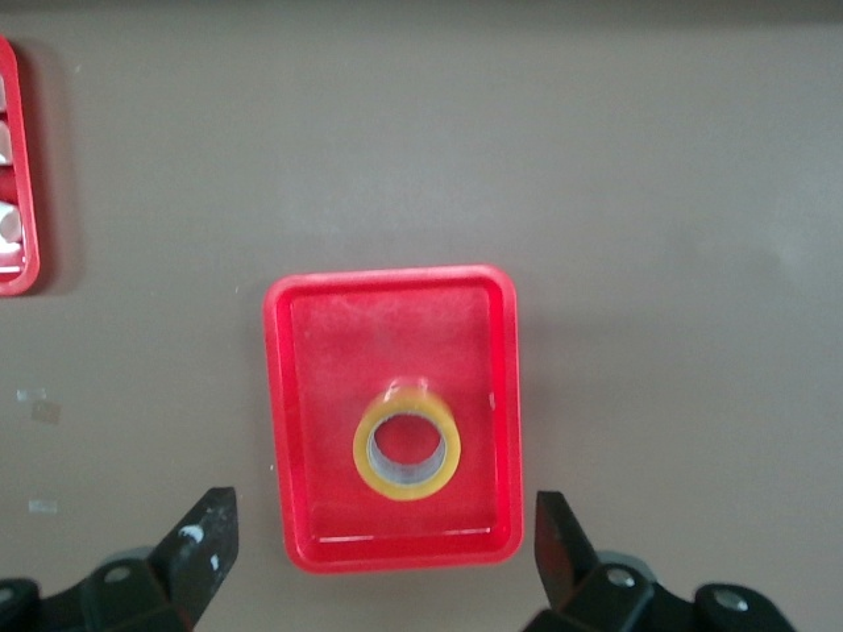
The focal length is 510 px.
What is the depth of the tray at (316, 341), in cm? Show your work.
Physical size ≈ 33.3 cm
Opposite edges: (388, 271), (405, 569)
Apparent size = sqrt((405 - 388)^2 + (569 - 271)^2) = 298 px
Depth = focal length * physical size / apparent size = 510 * 33.3 / 298 = 57.0 cm
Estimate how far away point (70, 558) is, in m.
0.589
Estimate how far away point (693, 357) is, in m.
0.573
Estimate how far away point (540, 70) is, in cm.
53.7
